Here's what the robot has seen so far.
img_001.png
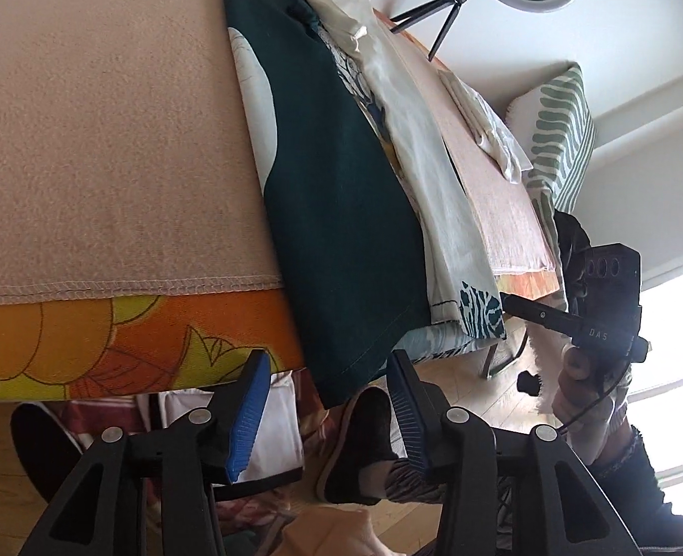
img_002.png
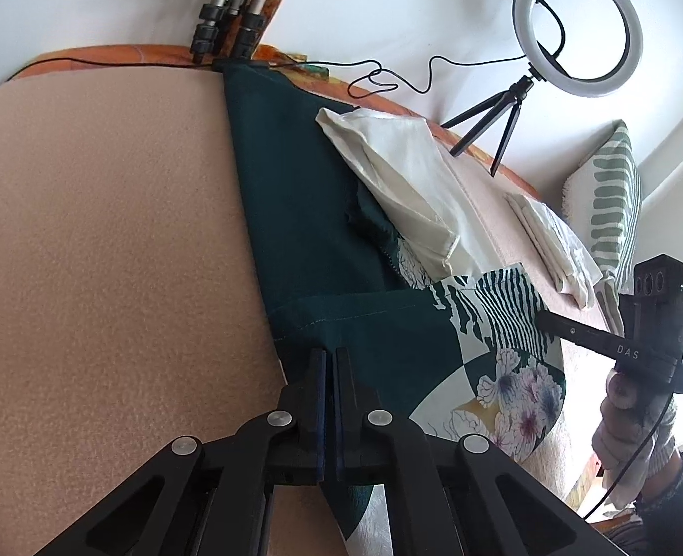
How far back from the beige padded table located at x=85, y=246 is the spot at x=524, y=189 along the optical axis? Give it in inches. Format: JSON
{"result_in": 22.0}
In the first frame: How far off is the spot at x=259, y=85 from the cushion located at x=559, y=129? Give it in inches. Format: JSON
{"result_in": 39.7}
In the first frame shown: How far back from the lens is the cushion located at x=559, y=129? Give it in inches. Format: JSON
{"result_in": 28.4}
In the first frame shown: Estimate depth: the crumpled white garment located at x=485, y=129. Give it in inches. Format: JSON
{"result_in": 18.1}
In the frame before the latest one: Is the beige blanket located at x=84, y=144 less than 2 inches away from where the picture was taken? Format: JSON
{"result": false}
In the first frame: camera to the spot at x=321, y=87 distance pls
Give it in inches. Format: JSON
{"result_in": 7.8}
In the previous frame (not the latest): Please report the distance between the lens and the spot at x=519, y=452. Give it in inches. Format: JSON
{"result_in": 2.6}
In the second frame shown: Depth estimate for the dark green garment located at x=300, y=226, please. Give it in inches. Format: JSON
{"result_in": 7.5}
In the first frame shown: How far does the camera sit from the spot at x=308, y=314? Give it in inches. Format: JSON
{"result_in": 5.4}
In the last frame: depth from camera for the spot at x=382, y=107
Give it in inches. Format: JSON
{"result_in": 16.4}
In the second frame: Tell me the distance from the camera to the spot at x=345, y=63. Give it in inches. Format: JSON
{"result_in": 15.1}
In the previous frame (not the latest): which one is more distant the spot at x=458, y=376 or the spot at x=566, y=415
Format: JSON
{"result": "spot at x=458, y=376"}
